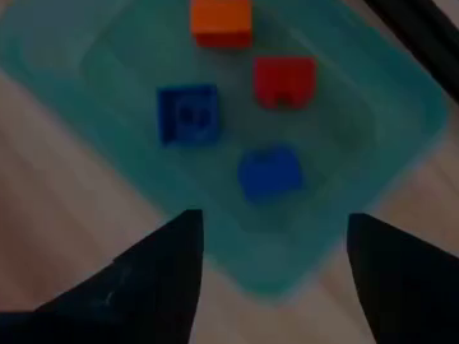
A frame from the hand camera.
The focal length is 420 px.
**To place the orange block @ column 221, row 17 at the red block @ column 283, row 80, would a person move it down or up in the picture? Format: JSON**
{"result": "down"}

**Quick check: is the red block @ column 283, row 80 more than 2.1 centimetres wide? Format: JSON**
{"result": true}

